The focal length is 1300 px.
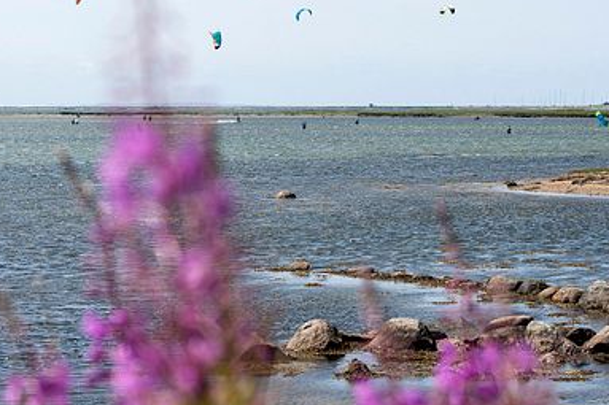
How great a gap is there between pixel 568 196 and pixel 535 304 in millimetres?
36820

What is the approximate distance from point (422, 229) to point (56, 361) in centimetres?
4801

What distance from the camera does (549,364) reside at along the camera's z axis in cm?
2166

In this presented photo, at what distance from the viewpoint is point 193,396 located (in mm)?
1782

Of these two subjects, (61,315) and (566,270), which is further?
(566,270)

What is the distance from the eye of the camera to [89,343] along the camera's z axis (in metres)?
24.6

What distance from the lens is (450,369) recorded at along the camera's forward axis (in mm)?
3478

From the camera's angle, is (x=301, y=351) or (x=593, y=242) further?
(x=593, y=242)

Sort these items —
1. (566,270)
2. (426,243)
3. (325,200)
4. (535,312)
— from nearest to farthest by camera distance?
(535,312) < (566,270) < (426,243) < (325,200)

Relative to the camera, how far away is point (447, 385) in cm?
333

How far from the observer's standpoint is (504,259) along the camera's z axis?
41.0 m

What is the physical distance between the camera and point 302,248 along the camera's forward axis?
4406 cm

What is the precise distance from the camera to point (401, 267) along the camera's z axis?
38750 mm

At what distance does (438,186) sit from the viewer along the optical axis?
253 ft

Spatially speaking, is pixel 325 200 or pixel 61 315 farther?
pixel 325 200

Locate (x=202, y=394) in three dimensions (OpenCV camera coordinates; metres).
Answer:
(-0.14, 0.26, 1.78)

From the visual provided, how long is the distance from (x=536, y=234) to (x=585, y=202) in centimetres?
1510

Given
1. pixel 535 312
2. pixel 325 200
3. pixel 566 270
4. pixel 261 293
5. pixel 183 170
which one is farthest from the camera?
pixel 325 200

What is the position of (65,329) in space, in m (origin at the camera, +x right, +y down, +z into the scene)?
(-5.12, 2.73, 27.75)

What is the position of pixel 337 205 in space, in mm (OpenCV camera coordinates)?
(1625, 154, 63412)

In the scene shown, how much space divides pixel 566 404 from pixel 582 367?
308 centimetres

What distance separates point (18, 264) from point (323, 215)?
756 inches

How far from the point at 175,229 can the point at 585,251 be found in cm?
4206
